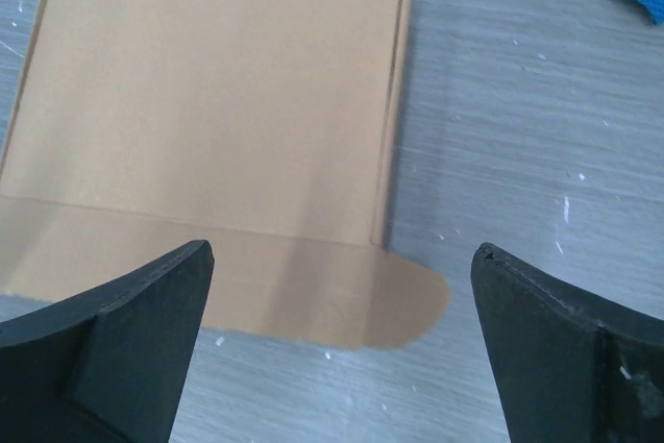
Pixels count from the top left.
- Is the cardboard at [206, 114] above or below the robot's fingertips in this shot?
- The cardboard at [206, 114] appears above the robot's fingertips in the shot.
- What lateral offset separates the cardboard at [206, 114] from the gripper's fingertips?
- It comes to 85 millimetres to the left.
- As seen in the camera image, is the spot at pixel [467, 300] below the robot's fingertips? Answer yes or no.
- Yes.
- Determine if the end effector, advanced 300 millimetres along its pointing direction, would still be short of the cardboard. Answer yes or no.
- No.
